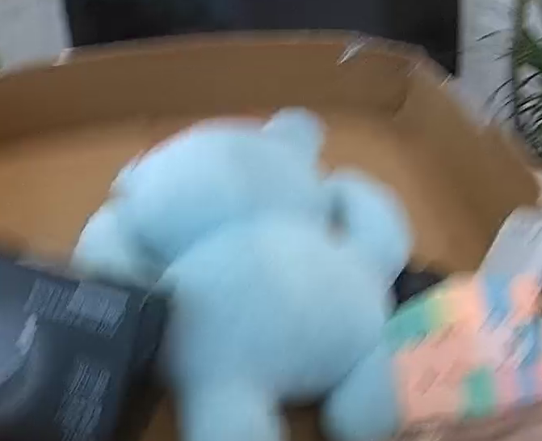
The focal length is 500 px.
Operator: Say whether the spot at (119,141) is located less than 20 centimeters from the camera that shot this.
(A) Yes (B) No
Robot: B
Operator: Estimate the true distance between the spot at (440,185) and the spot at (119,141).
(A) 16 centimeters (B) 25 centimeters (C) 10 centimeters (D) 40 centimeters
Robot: B
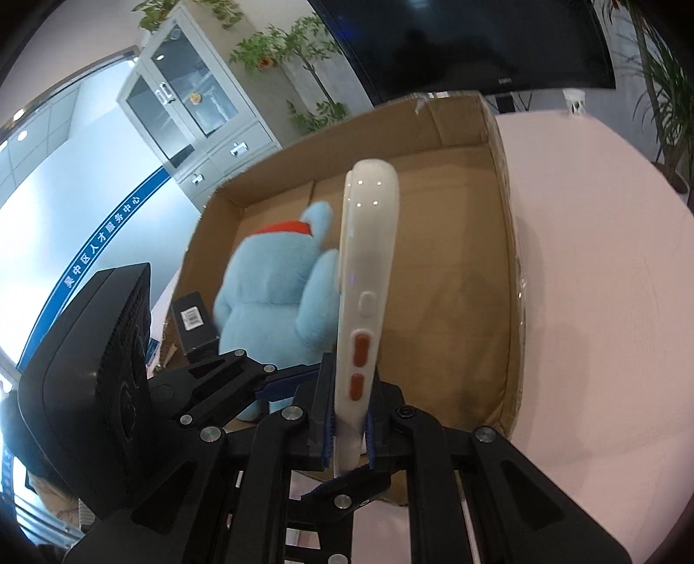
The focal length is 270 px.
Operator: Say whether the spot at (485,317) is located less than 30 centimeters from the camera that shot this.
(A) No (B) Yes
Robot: B
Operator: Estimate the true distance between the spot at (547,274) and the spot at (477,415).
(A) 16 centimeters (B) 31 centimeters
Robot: A
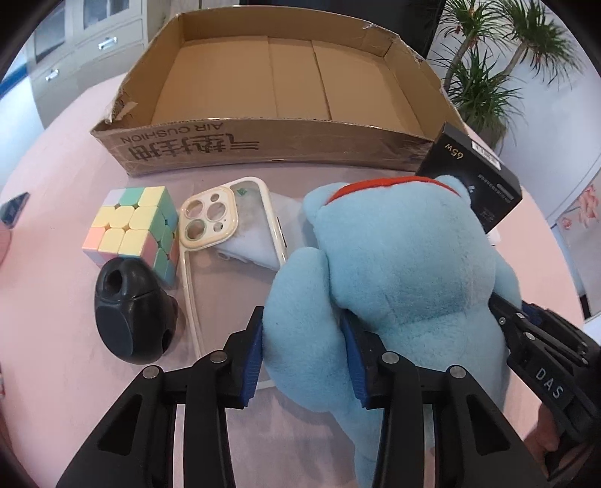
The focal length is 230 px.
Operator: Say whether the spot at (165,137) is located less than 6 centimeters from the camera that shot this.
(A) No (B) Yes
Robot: A
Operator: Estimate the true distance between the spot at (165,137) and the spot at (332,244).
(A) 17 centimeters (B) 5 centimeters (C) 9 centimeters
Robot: A
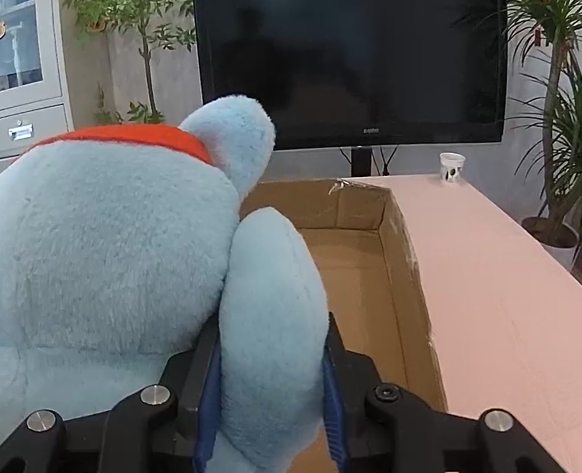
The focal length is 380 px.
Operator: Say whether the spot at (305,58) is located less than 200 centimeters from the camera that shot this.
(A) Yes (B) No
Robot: A
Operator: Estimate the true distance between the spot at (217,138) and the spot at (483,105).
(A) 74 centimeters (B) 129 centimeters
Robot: B
